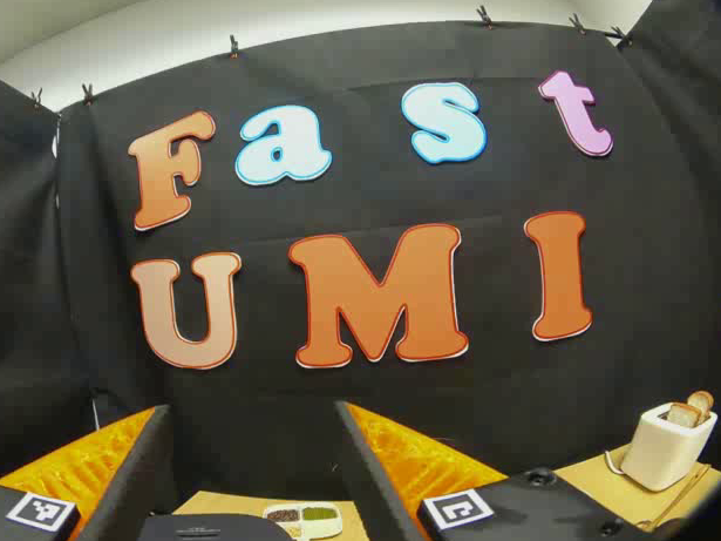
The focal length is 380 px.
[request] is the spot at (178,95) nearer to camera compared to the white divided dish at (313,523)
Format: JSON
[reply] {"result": false}
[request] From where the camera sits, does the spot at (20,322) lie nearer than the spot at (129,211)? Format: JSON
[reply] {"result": true}
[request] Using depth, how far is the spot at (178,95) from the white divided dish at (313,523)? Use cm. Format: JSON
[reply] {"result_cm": 134.8}
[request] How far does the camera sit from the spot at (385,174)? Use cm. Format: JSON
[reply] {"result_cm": 83.3}
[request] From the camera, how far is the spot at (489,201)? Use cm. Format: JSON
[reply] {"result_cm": 81.2}
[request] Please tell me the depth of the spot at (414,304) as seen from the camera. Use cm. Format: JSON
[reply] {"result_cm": 78.5}
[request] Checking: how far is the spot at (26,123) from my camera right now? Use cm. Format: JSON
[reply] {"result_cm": 76.9}
